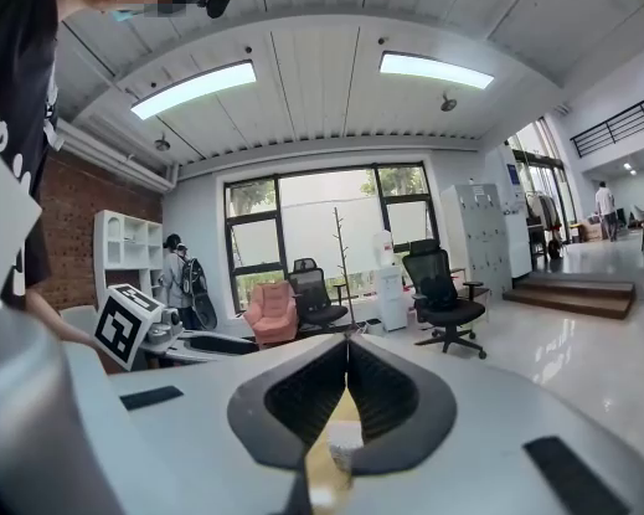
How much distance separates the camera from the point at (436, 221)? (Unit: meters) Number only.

2.84

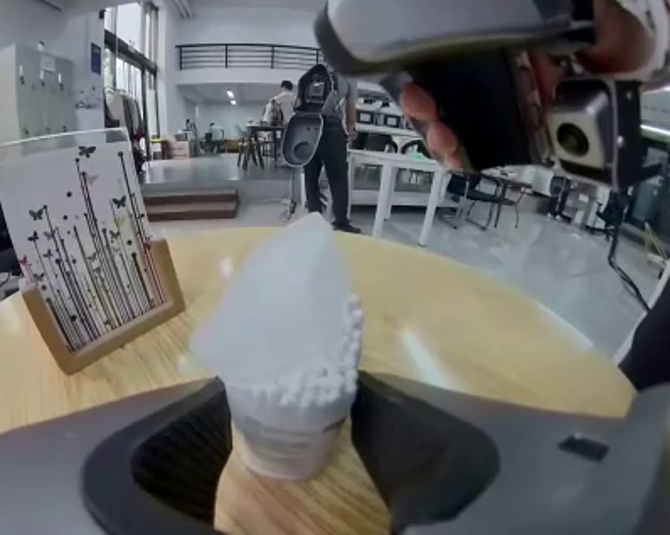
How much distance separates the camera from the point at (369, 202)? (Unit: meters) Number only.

3.00

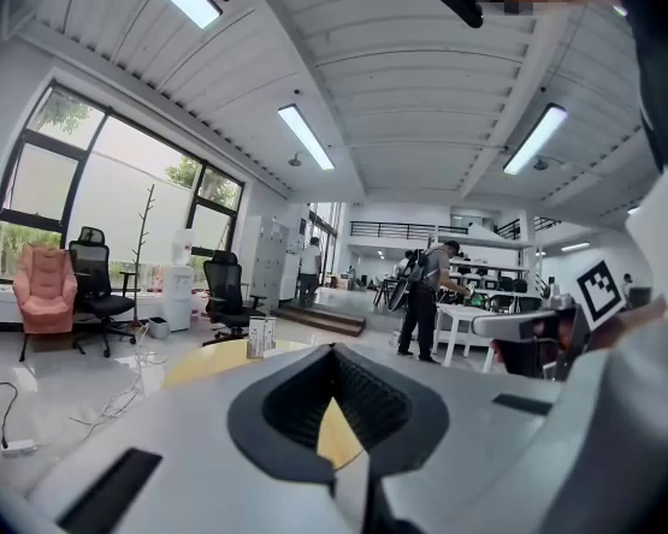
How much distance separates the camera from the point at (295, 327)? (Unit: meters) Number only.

3.02

